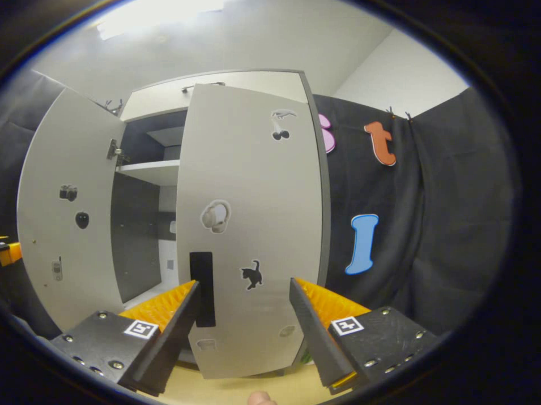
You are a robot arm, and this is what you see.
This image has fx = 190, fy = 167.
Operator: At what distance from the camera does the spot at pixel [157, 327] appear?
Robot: Around 5.7 centimeters.
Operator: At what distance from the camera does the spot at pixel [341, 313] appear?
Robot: Around 8.7 centimeters.
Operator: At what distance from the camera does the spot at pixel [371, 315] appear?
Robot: Around 7.1 centimeters.
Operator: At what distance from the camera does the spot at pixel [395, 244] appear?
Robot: Around 80.3 centimeters.
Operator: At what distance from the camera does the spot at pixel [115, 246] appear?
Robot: Around 32.4 centimeters.
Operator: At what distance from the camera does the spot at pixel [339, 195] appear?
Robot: Around 76.5 centimeters.
